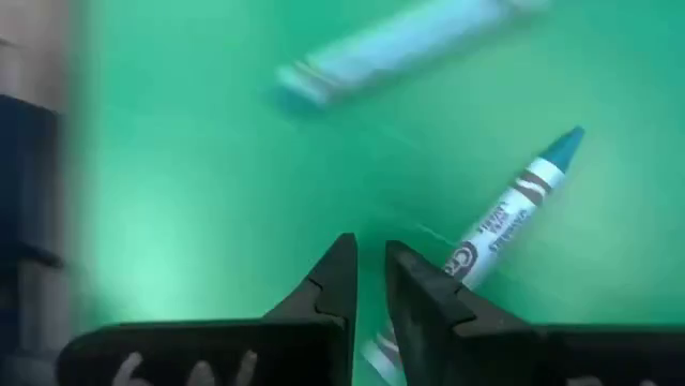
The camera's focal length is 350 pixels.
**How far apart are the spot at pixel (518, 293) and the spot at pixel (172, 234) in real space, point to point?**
Around 0.123 meters, point to point.

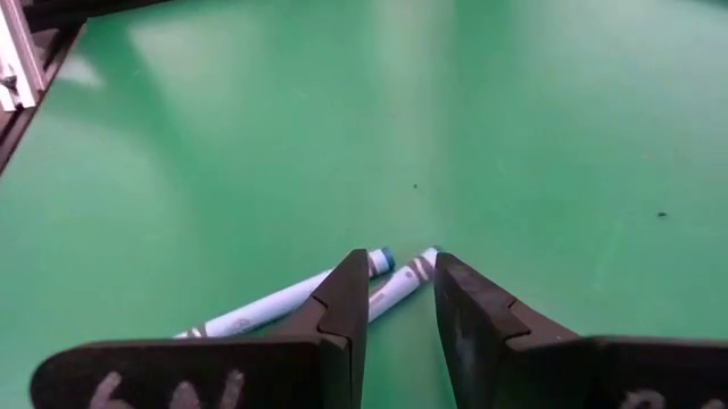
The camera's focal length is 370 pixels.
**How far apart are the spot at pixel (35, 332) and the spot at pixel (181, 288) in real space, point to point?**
Around 0.056 meters, point to point.

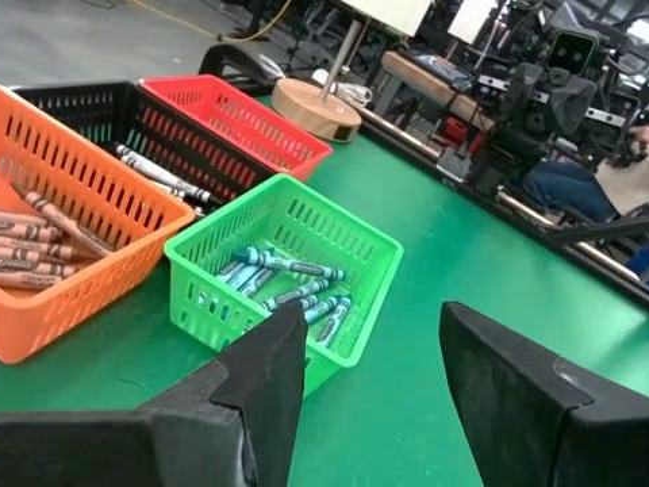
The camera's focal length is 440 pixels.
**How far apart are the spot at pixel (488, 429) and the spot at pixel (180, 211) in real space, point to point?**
Around 0.220 meters, point to point.

